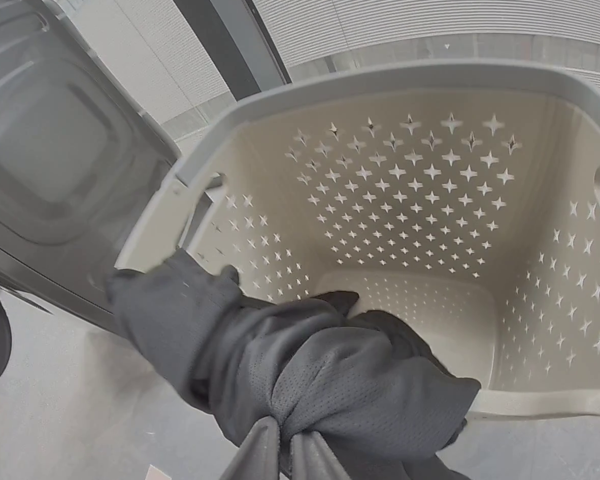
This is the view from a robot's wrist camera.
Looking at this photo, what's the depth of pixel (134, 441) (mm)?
436

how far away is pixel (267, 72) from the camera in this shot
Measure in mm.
558

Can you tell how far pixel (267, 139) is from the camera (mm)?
317

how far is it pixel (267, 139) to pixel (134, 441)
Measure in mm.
698

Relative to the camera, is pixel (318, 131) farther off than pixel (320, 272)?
No.

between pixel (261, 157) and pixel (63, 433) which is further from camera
pixel (63, 433)

